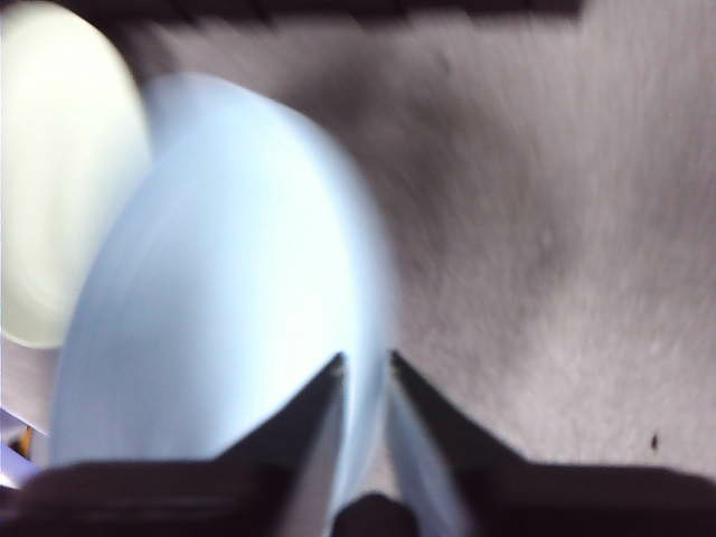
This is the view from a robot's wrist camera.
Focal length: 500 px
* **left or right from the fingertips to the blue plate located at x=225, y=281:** left
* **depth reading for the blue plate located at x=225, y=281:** 207 mm
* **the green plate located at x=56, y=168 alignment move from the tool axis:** 206 mm left, 12 mm up
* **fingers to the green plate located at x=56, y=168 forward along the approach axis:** 232 mm
